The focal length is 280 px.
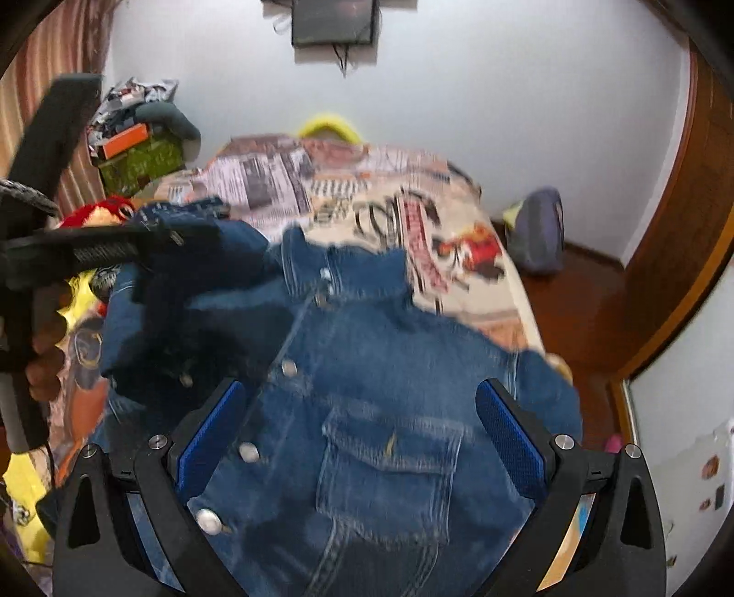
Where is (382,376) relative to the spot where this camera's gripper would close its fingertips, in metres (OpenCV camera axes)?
(0.022, 0.040, 0.162)

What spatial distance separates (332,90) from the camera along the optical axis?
1.082 metres

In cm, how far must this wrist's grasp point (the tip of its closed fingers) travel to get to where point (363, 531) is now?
13.7

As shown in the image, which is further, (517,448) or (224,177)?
(224,177)

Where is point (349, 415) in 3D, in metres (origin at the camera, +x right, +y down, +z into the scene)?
(-0.010, 0.104, 0.250)

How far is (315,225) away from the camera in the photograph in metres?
0.537

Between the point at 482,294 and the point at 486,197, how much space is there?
1163mm

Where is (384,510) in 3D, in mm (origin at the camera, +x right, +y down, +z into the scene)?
(20, 169, 186)

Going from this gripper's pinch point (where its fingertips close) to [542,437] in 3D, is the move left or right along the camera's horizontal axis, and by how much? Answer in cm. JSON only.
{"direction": "right", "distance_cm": 5.6}

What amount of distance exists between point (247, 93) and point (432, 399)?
162.8 centimetres

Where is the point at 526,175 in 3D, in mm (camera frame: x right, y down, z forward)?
(871, -672, 1183)

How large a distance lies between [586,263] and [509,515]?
1.777 m

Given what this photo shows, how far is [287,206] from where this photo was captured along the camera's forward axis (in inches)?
23.57

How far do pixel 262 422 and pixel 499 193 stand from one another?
5.023 ft

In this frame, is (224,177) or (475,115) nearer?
(224,177)

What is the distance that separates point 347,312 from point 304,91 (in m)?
1.331

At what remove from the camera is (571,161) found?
3.392 feet

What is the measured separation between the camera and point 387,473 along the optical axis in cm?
21.2

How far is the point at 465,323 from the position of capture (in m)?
0.380

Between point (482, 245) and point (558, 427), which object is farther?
point (482, 245)

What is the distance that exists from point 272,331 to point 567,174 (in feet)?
5.293

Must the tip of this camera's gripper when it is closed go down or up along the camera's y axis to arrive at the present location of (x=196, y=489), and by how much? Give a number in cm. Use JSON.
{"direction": "down", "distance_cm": 1.9}

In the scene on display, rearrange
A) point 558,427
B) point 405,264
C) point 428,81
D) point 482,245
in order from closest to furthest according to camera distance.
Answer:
1. point 558,427
2. point 405,264
3. point 482,245
4. point 428,81

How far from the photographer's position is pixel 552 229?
1112mm

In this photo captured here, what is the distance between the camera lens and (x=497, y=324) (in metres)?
0.376

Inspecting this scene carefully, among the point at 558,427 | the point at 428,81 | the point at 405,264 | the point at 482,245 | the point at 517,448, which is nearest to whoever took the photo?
the point at 517,448

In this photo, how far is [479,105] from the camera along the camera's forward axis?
0.998m
